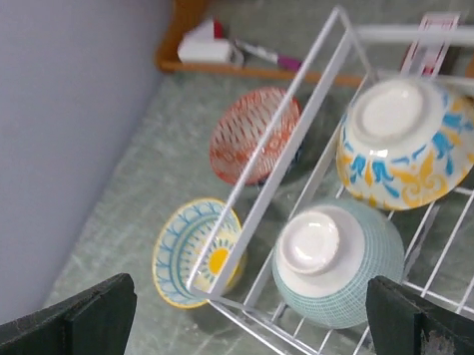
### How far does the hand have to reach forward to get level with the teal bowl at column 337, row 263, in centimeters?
Projected onto the approach axis, the distance from the fingertips to the teal bowl at column 337, row 263 comes to 8.3 cm.

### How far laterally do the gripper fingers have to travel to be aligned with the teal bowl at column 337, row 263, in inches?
Compared with the fingertips, the teal bowl at column 337, row 263 sits off to the side by 2.2 in right.

